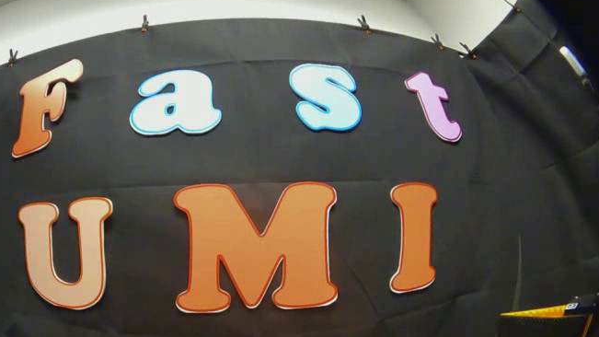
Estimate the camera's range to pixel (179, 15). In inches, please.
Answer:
30.3
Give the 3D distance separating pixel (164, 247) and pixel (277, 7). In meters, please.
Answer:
0.933
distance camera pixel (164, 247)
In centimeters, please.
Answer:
57.1
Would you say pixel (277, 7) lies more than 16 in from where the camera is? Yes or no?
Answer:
yes
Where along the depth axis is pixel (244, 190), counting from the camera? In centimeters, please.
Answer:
64.6
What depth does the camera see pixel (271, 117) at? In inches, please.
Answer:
28.6
